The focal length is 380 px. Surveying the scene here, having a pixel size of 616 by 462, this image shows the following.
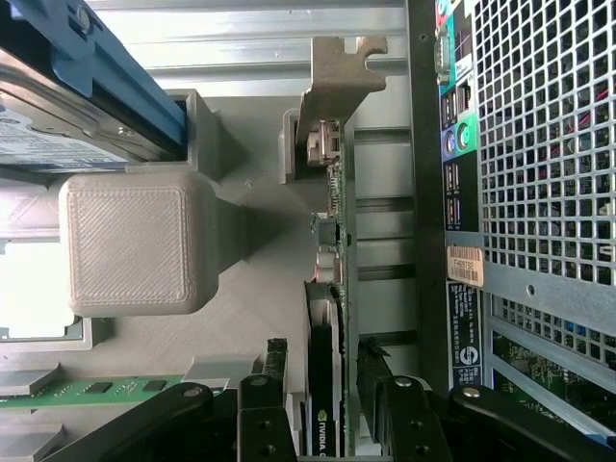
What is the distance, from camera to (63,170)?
7.71 inches

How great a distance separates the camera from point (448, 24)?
0.615 feet

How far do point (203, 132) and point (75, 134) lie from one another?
0.065 metres

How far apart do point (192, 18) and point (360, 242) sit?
16.1 cm

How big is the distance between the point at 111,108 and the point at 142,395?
0.482ft

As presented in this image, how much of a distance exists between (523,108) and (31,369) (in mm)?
270

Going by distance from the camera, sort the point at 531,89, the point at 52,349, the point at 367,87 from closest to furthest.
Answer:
the point at 367,87
the point at 531,89
the point at 52,349

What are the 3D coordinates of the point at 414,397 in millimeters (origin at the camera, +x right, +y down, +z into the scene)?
(27, 41, 95)

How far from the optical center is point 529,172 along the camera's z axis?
133 mm

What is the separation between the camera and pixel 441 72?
0.193m

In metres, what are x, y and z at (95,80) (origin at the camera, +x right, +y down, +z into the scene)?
(-0.055, -0.040, 0.098)

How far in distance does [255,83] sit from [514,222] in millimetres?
156

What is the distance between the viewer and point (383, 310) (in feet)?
0.730

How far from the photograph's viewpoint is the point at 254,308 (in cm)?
21.6

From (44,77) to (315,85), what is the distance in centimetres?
6.1

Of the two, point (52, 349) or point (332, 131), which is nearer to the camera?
point (332, 131)

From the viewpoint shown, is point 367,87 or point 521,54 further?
point 521,54

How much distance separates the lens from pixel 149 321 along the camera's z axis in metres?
0.213

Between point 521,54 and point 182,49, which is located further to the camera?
point 182,49

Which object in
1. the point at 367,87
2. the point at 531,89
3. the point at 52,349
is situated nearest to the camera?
the point at 367,87

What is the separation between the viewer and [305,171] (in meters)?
0.195

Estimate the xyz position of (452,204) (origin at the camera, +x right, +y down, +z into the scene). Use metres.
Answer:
(0.075, -0.016, 0.194)

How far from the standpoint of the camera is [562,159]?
0.116m
